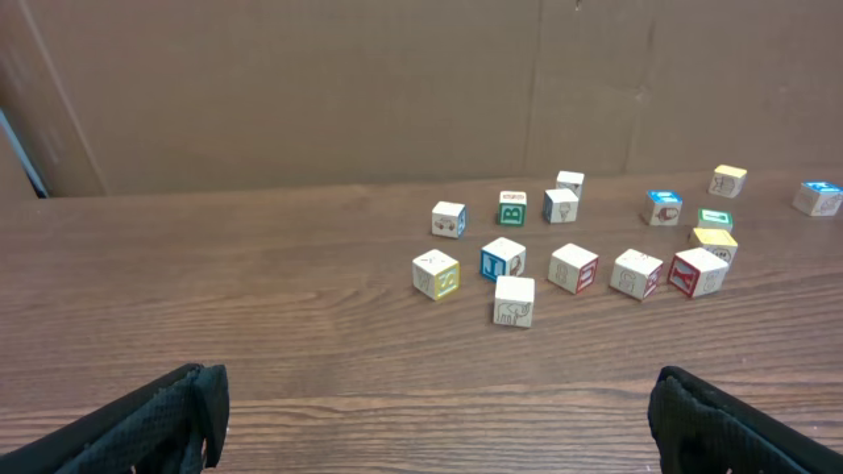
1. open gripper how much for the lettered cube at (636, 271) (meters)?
0.040 m
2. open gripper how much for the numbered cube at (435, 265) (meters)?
0.042 m
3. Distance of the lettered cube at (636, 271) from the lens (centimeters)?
36.5 cm
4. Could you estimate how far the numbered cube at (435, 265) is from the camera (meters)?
0.380 m
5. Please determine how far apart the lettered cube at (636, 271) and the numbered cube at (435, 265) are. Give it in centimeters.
17.3 cm
